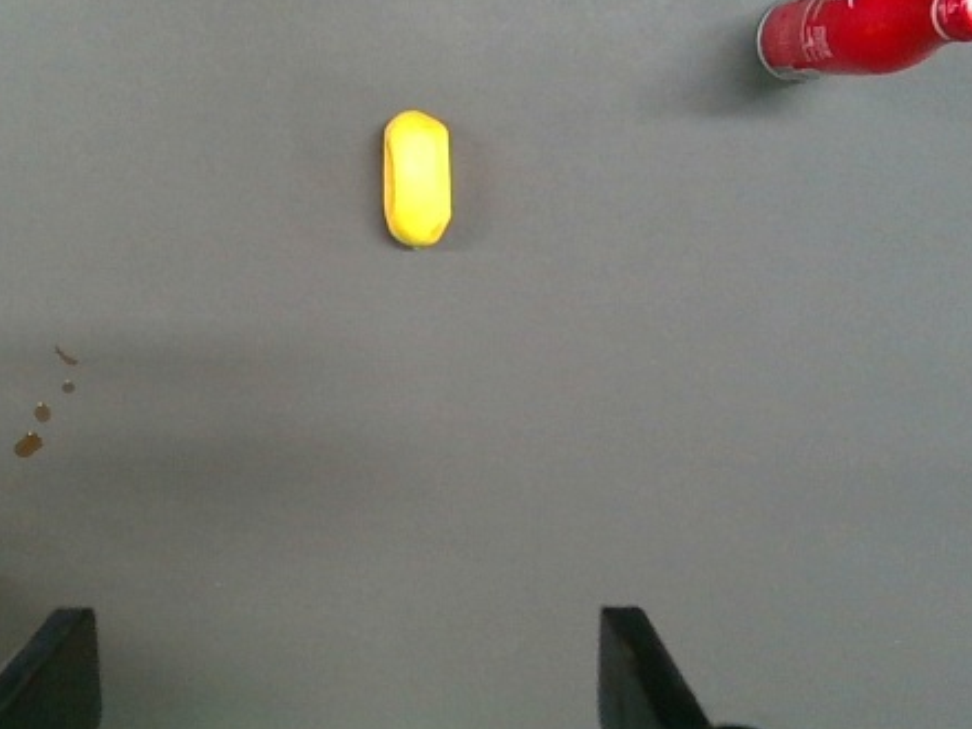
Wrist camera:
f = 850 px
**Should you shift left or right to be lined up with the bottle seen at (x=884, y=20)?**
right

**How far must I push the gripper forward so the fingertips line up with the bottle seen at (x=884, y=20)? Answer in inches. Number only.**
11.0

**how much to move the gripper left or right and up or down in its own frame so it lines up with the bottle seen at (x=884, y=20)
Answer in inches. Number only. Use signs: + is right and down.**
[9.7, -6.7]

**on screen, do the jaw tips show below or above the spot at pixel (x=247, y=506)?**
below

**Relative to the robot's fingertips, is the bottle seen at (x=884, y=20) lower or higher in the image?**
higher

